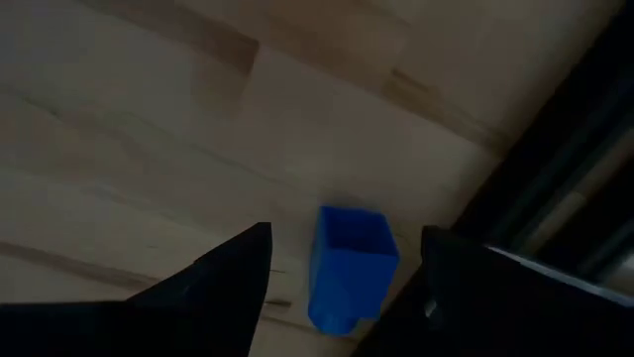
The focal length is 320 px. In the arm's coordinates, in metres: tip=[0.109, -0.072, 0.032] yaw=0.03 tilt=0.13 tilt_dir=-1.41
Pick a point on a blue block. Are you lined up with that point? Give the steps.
Blue block: at (349, 262)
Where the gripper would land: (342, 173)
Error right in the picture ≈ 0.002 m
Error up in the picture ≈ -0.026 m
Picture right, in the arm's axes = (cos(yaw), sin(yaw)) = (cos(0.03), sin(0.03)) = (1.000, 0.030)
Picture up, in the arm's axes = (-sin(yaw), cos(yaw)) = (-0.030, 1.000)
Move = error right * picture right + error up * picture up = 0.002 * (1.000, 0.030) + (-0.026) * (-0.030, 1.000) = (0.003, -0.026) m
Goal = tip + move = (0.109, -0.072) + (0.003, -0.026) = (0.112, -0.098) m
Distance to move = sqrt(0.003^2 + (-0.026)^2) = 0.026 m
Lined up (within 0.02 m)? 0.026 >= 0.02, so no
